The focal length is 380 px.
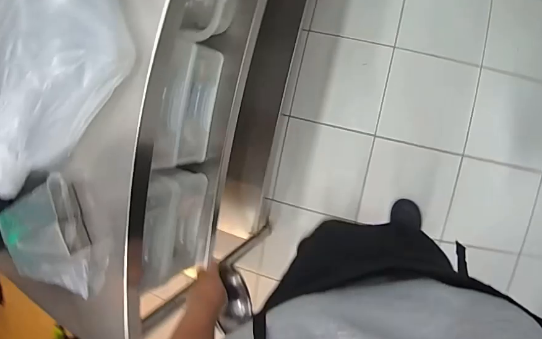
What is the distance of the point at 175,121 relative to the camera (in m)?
0.697

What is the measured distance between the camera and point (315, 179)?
1307 millimetres

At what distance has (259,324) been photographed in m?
0.249

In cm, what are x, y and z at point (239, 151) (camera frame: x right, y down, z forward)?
(-10.0, -5.6, 121.0)

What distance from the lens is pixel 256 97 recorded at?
1.172m

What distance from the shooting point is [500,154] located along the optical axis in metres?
1.089

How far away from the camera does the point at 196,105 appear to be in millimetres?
798

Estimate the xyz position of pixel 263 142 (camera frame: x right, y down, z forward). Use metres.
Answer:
(-0.024, -0.082, 1.192)

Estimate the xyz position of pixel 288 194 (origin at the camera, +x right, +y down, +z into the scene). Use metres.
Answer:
(0.059, 0.089, 1.348)

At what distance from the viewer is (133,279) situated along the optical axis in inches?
21.78

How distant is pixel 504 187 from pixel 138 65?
3.784 ft

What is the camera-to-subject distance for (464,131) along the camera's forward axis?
1121 mm

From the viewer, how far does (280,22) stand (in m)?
1.118

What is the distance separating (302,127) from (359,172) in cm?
24.7

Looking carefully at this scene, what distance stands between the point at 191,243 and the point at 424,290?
69.3 cm
